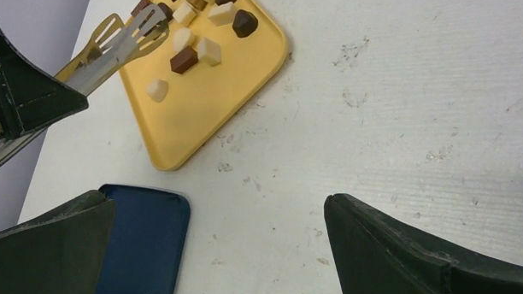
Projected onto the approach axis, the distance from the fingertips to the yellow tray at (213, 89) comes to 10.5 inches.
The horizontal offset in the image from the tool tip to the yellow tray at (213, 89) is 0.4 inches to the left.
